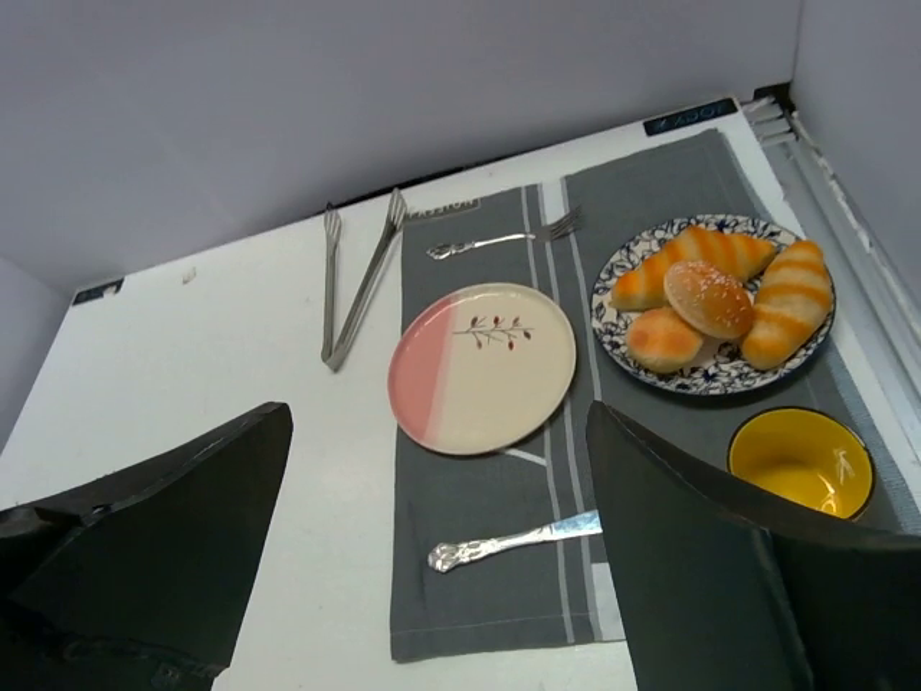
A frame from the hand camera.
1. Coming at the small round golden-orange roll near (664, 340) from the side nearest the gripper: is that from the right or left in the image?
Left
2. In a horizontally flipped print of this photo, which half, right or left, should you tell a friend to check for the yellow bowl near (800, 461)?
Left
